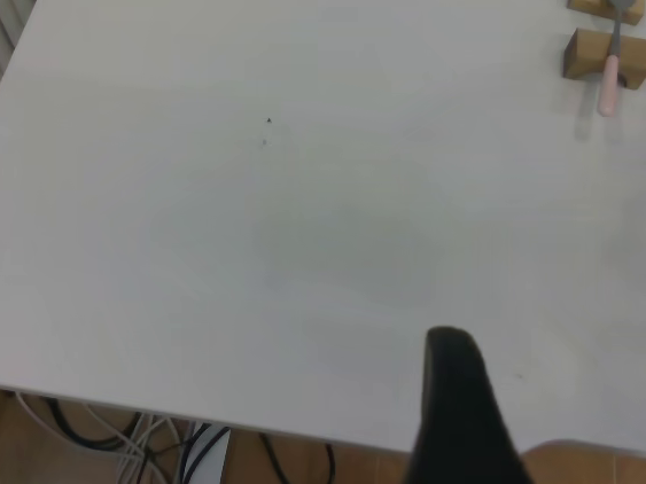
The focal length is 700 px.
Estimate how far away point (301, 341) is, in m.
0.483
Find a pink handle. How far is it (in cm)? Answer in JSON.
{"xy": [609, 87], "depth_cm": 54.8}
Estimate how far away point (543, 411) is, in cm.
46.7
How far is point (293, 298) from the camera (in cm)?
49.6
